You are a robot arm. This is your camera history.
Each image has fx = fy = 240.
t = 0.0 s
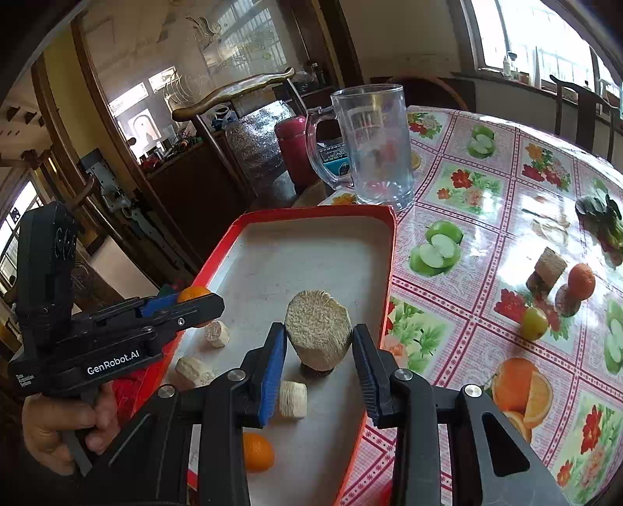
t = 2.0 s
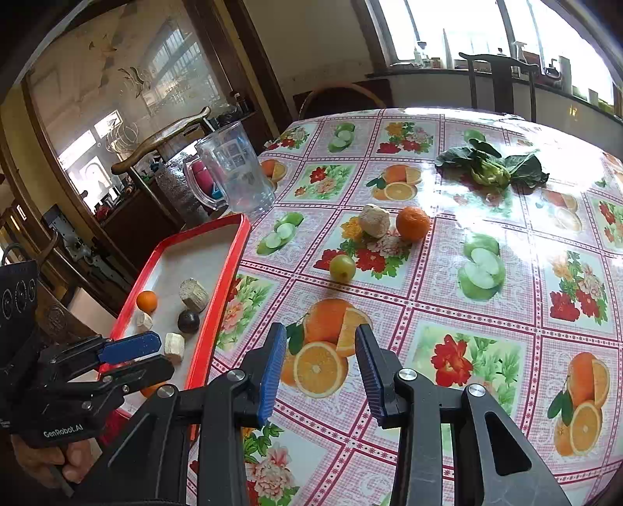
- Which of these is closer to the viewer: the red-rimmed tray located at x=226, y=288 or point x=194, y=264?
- The closer one is the red-rimmed tray located at x=226, y=288.
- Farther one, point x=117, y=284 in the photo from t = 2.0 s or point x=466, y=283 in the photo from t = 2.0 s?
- I'd go with point x=117, y=284 in the photo from t = 2.0 s.
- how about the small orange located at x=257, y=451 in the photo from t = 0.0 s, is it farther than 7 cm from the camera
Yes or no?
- Yes
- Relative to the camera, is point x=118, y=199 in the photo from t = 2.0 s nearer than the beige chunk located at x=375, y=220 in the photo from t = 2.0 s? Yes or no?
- No
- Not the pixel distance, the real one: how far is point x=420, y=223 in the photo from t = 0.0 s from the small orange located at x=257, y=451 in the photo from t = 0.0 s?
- roughly 27.1 cm
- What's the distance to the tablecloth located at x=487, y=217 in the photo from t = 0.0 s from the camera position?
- The camera is 23.1 cm from the tablecloth located at x=487, y=217 in the photo from t = 0.0 s.
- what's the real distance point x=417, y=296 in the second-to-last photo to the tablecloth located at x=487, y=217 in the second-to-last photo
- I'd say 14.8 cm.
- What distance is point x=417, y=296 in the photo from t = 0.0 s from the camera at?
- Approximately 19.8 cm.
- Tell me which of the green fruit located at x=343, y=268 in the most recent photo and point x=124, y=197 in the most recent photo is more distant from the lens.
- Probably point x=124, y=197 in the most recent photo.
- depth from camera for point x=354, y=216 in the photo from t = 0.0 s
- 26.8 cm or so.
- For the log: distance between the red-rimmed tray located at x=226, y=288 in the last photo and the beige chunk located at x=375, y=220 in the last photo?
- My estimate is 18.0 cm.
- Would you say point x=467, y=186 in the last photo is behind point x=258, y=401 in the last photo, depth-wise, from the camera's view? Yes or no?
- Yes
